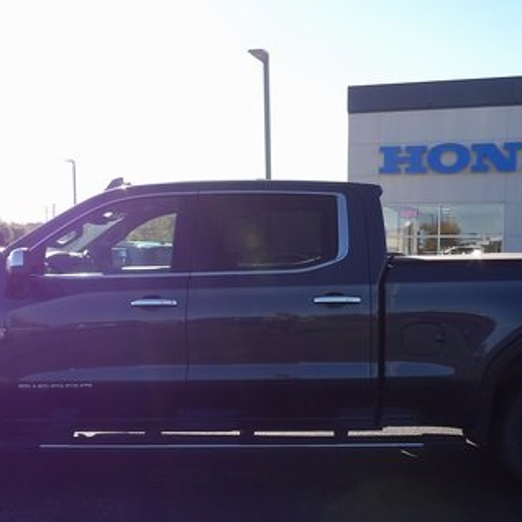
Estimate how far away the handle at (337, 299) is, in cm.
416.3
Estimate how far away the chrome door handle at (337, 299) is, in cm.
416.3
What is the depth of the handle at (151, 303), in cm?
419.2
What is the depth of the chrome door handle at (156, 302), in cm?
419.2
